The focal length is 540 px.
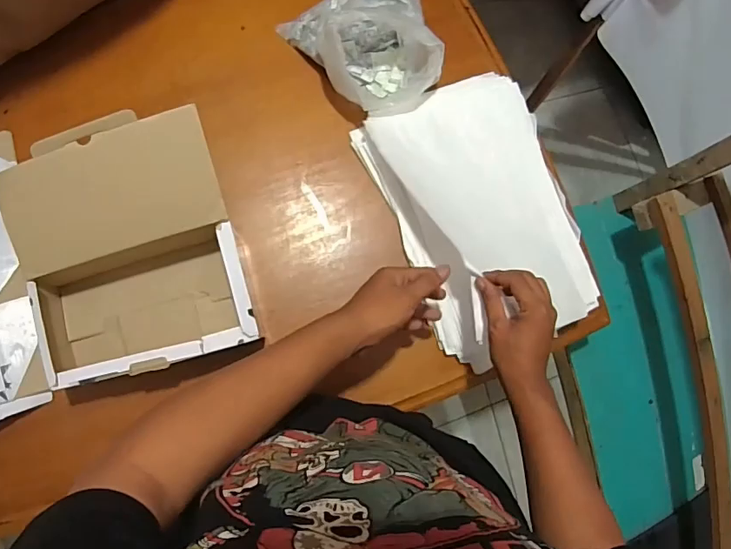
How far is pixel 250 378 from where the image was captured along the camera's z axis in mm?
431

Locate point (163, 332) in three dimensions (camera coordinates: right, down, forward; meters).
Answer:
(-0.271, 0.078, 0.684)

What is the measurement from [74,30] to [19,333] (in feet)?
1.731

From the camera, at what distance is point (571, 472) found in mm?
484

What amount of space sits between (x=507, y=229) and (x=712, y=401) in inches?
17.62

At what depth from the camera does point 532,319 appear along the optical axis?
0.568 m

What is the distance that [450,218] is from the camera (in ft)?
2.295

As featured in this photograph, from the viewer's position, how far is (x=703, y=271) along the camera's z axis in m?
0.899

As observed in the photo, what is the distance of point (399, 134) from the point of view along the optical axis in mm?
712

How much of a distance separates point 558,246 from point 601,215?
27.6 centimetres

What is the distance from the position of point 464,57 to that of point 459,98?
9.8 centimetres

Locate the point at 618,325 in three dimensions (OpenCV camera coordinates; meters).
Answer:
(0.469, 0.086, 0.909)

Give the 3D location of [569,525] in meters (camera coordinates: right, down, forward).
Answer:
(0.207, 0.236, 0.455)

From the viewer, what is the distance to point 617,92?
1638 mm

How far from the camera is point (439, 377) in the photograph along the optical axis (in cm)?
72.9

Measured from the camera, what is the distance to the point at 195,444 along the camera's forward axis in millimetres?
372
